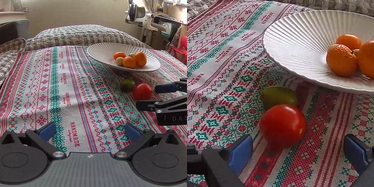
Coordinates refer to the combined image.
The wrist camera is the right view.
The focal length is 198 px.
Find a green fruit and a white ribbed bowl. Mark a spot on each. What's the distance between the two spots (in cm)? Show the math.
Green fruit: pixel (278, 96), depth ~ 17.8 cm
White ribbed bowl: pixel (299, 35), depth ~ 26.8 cm
Gap in the image plane ~ 8.4 cm
Depth gap = 26.8 - 17.8 = 9.0 cm
Distance = sqrt(gap in the image plane**2 + depth gap**2) = sqrt(8.4**2 + 9.0**2) = 12.3 cm
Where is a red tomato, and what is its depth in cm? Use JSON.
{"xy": [282, 125], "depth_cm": 14.5}
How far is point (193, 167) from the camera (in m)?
0.078
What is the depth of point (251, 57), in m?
0.260
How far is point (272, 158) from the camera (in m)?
0.152
